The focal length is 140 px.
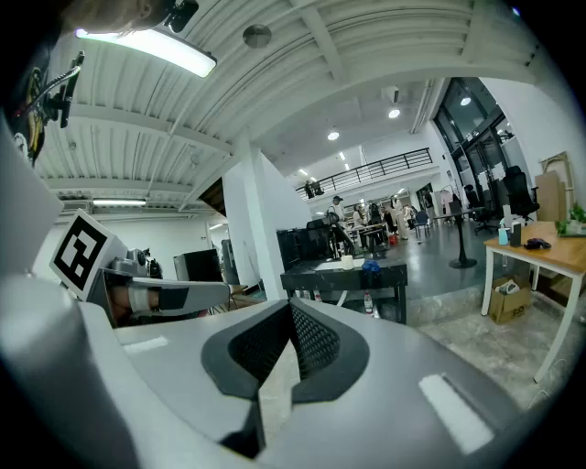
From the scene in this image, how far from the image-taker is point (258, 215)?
1687mm

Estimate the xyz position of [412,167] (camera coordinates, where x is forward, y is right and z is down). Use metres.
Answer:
(4.700, 5.385, -2.914)

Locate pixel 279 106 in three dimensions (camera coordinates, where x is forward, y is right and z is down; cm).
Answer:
(141.5, -16.3, -161.6)

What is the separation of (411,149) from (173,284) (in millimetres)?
8384

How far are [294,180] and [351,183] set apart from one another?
3388 millimetres

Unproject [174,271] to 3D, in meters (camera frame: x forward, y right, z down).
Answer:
(3.227, -3.438, 1.154)

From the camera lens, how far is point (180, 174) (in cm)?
226.8

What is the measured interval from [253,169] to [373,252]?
1875 millimetres

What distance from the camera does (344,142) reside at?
588.6cm

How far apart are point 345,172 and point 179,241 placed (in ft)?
25.24

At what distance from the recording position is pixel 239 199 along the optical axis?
2562 millimetres

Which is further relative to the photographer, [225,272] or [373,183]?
[373,183]

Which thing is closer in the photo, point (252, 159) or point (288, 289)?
point (288, 289)

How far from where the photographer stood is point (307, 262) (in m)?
1.56

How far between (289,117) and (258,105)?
441 mm

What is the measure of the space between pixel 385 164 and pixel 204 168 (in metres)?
7.24

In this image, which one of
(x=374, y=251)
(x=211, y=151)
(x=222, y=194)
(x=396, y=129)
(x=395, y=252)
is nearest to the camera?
(x=395, y=252)

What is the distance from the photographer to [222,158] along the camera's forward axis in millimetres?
2032

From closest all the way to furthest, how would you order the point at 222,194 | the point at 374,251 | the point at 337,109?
the point at 374,251 → the point at 222,194 → the point at 337,109

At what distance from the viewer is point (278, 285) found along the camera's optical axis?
65.57 inches

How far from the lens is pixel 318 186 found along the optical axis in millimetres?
7247

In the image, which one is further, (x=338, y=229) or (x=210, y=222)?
(x=210, y=222)

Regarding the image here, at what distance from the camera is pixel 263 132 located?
5.256 feet
